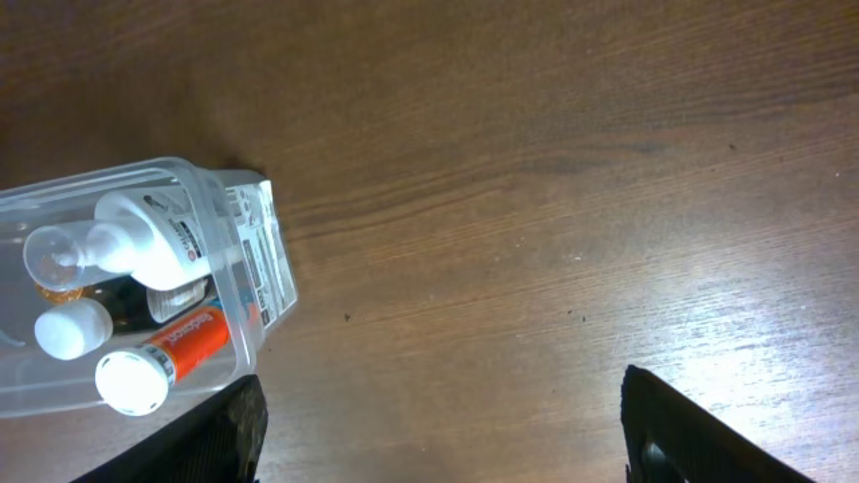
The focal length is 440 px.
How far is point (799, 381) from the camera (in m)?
0.303
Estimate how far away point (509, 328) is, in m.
0.322
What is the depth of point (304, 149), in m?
0.314
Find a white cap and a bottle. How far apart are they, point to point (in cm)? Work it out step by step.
White cap: at (75, 326), depth: about 23.2 cm
Bottle: at (138, 242), depth: about 22.3 cm
Gap across the image: about 6.0 cm
Depth gap = 23.2 - 22.3 = 0.9 cm
Total distance = sqrt(gap across the image^2 + depth gap^2) = sqrt(6.0^2 + 0.9^2) = 6.1 cm
